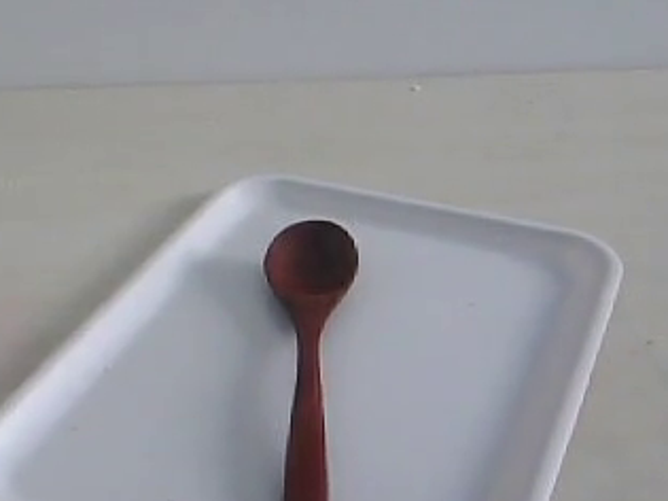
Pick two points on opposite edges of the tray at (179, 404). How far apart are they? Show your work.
Actual span ≈ 19.9 cm
Edges: (88, 319), (559, 474)
Apparent span = √((559 - 88)² + (474 - 319)²) = 496 px
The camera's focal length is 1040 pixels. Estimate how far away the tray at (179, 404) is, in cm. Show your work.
Depth = focal length × actual span / apparent span = 1040 × 19.9 / 496 = 41.7 cm
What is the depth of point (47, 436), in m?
0.396
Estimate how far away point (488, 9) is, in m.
0.641
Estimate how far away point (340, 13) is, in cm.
64.0
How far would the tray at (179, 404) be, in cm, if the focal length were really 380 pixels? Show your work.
Depth = focal length × actual span / apparent span = 380 × 19.9 / 496 = 15.2 cm
